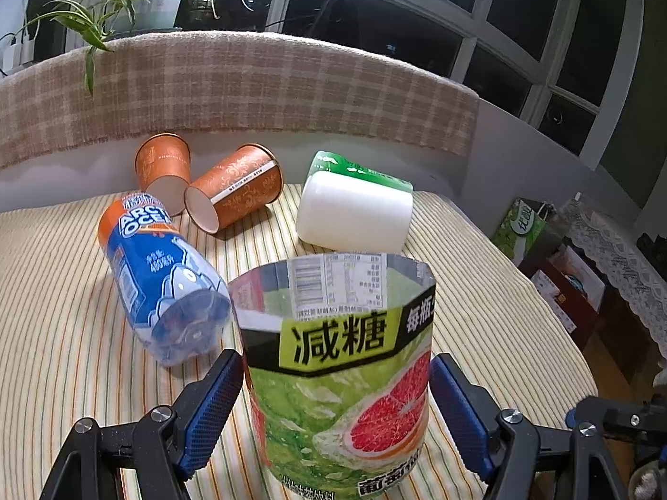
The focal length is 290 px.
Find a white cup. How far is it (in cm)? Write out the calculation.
Location: (357, 214)
Opposite edges: (301, 194), (410, 218)
Apparent span = √((410 − 301)² + (218 − 194)²) = 112 px
Real span ≈ 9.8 cm
Depth = focal length × real span ÷ apparent span = 290 × 9.8 ÷ 112 = 25.4 cm
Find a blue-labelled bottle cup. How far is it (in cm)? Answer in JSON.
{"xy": [161, 283], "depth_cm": 13.7}
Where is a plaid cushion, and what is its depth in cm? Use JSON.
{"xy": [238, 88], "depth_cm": 29.6}
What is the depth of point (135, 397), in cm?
14.4
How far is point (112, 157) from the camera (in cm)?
28.5
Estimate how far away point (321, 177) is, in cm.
25.6
